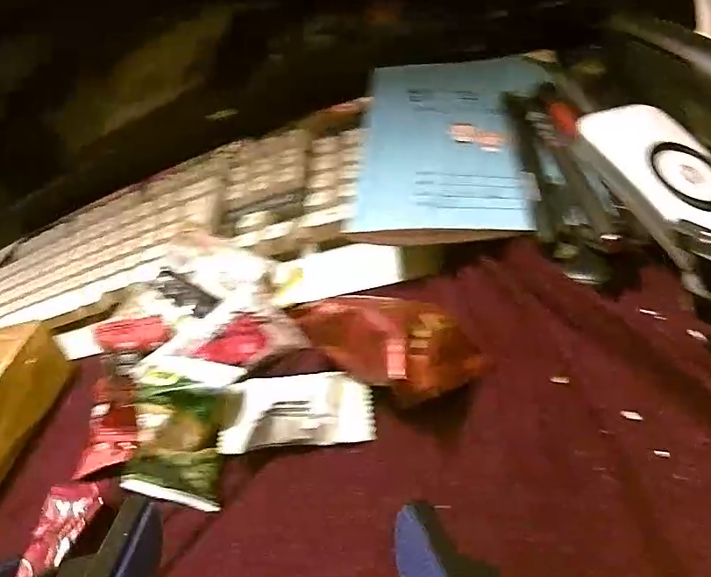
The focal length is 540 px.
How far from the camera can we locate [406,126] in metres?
0.299

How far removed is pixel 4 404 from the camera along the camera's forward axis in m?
0.253

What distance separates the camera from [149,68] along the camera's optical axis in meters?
0.360

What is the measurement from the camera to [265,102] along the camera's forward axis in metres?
0.381

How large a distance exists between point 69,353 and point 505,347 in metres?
0.280

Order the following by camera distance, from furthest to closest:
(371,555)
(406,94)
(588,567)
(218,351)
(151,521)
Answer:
(406,94) > (218,351) > (371,555) > (588,567) > (151,521)

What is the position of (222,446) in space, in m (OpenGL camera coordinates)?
(-0.049, -0.059, -0.193)

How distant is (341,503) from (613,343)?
108 mm

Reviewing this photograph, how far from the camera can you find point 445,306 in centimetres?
23.2

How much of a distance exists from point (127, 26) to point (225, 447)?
310 millimetres

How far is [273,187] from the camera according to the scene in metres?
0.336

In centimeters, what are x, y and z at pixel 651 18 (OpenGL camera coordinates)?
(14.8, 13.6, -21.4)

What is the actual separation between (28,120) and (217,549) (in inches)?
15.54

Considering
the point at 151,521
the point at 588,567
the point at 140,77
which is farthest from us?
the point at 140,77

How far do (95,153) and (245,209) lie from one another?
0.181 m

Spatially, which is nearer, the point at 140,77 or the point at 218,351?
the point at 218,351

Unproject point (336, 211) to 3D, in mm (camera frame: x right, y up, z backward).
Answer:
(-10, 41, -290)

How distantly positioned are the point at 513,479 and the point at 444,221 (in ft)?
0.403

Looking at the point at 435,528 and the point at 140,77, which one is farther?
the point at 140,77

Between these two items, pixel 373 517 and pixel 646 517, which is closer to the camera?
pixel 646 517

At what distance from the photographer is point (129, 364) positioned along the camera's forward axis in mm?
230

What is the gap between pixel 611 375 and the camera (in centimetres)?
16.6

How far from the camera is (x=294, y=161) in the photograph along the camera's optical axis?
0.345 metres
